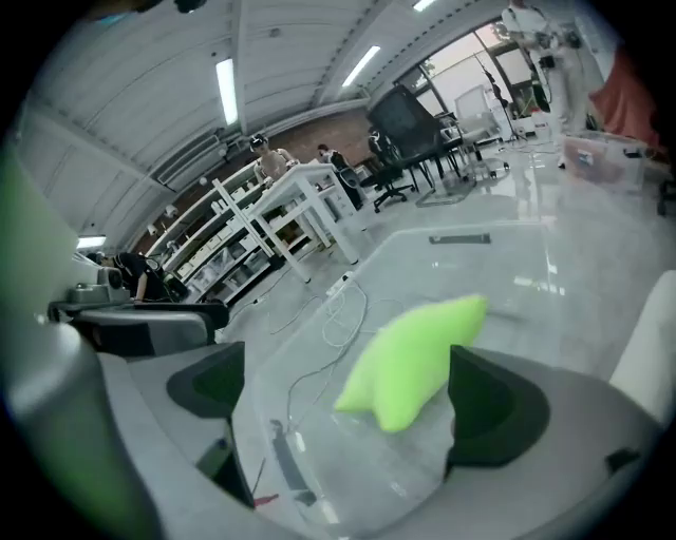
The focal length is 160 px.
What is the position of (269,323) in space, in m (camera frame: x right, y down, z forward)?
(-0.639, 0.424, 1.270)

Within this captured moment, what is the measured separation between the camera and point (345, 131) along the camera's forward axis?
3.780 metres

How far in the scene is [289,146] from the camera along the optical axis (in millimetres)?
3216

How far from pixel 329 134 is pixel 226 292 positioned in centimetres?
481.4

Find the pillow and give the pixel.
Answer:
[412, 359]

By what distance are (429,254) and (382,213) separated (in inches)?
65.77

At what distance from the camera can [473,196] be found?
1016mm

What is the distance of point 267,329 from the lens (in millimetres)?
1198

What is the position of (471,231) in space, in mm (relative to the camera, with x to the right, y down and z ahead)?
(324, -109, 337)

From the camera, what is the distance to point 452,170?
6.185 ft

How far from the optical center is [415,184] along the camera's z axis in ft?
6.085

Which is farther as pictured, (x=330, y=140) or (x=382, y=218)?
(x=330, y=140)

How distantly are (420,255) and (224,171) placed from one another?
420.4cm

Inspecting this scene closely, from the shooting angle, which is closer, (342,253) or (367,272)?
(367,272)

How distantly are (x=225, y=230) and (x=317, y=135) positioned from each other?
11.055 ft

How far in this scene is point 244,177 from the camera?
260.7 centimetres

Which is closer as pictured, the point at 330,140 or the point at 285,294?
the point at 285,294

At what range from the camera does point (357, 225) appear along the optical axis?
2.155m
